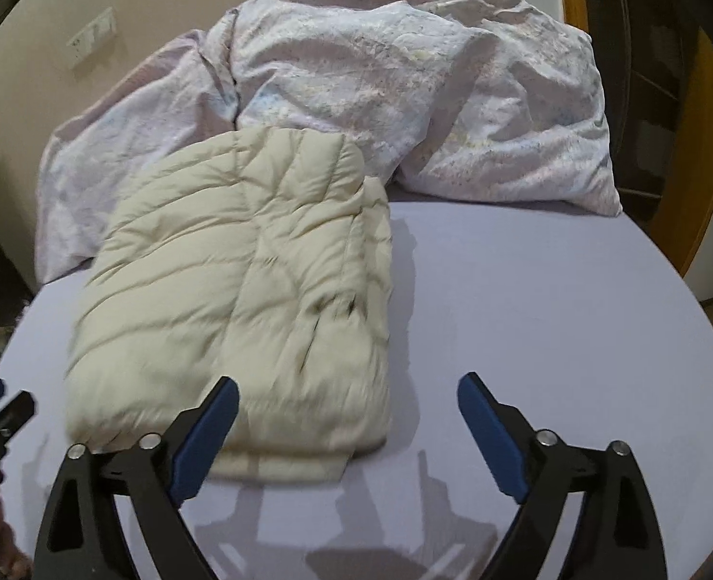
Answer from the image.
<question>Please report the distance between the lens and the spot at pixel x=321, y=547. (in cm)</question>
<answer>Somewhere near 11.9 centimetres.</answer>
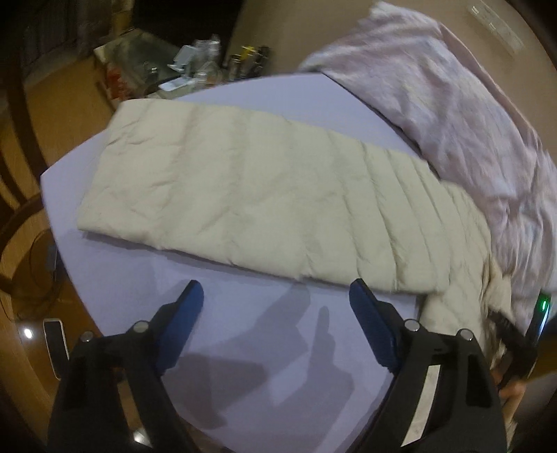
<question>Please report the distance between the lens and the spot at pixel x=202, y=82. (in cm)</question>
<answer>Somewhere near 54.4 centimetres.</answer>
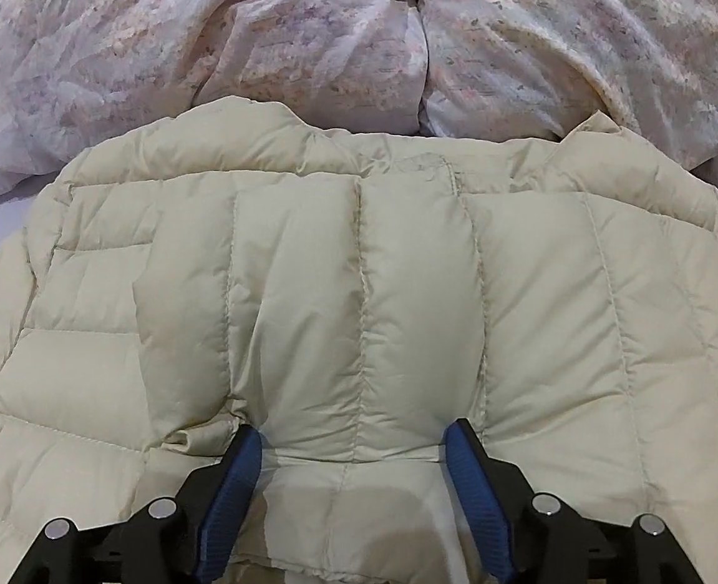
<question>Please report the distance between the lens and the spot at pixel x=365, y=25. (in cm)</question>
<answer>Somewhere near 18.8 centimetres.</answer>
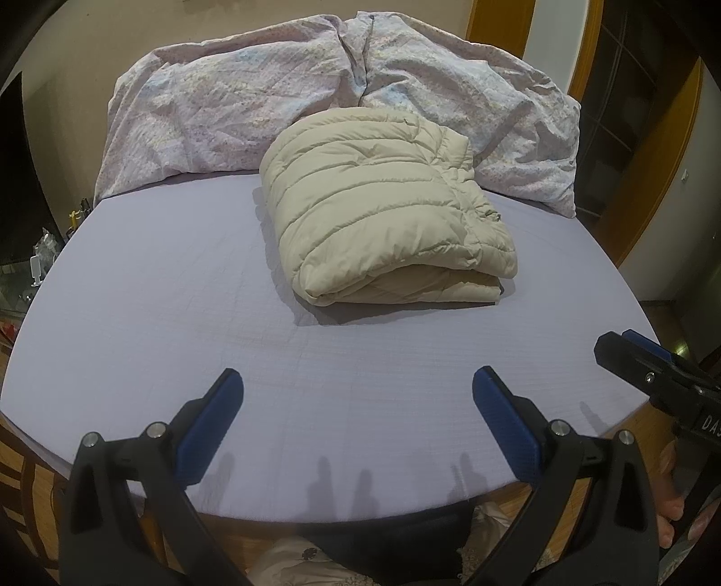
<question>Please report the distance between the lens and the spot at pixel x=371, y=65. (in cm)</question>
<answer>Somewhere near 40.0 centimetres.</answer>
